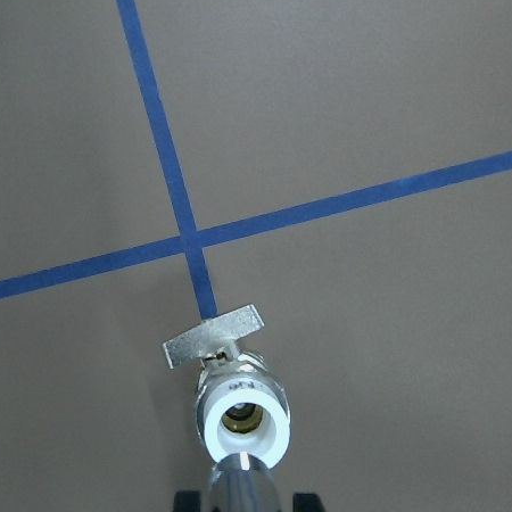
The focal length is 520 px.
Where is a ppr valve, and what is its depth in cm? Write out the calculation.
Position in the image: (242, 409)
Opposite edges: (196, 408), (277, 380)
Apparent span = sqrt((277 - 196)**2 + (408 - 380)**2) = 86 px
Physical span ~ 3.7 cm
Distance from the camera = focal length * physical span / apparent span = 520 * 3.7 / 86 = 22.4 cm
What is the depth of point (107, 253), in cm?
30.0
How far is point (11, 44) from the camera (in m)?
0.30
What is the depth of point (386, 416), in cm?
29.9
